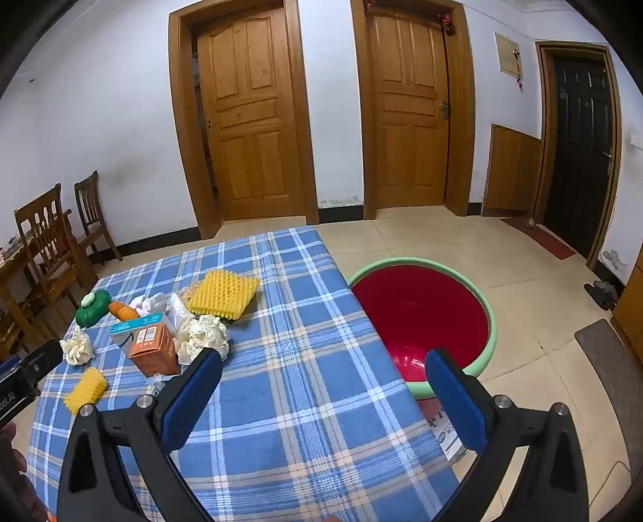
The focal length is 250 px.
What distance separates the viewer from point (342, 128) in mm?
1484

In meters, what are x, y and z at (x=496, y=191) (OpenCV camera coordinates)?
(1.621, -0.821, 1.778)

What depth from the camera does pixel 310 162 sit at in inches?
63.87

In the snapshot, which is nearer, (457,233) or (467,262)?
(467,262)

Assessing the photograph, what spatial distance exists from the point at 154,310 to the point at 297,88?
1.660 m

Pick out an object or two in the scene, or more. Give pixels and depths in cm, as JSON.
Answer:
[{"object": "basin", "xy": [489, 319], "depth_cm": 28.5}]

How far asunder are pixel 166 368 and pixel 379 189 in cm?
208.7

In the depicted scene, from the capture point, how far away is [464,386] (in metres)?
0.072

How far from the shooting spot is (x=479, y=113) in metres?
1.369

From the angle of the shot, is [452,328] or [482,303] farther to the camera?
[452,328]

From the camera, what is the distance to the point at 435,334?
18.12 inches

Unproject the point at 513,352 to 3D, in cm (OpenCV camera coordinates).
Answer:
(80.3, 30.8, 77.5)

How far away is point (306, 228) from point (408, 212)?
5.782 ft

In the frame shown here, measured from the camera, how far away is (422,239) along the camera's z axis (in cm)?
160.3

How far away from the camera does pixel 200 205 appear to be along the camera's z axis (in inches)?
68.17

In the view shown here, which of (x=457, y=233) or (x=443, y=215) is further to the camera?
(x=443, y=215)

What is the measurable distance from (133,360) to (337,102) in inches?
69.67

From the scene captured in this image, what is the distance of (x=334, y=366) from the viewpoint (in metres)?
0.236
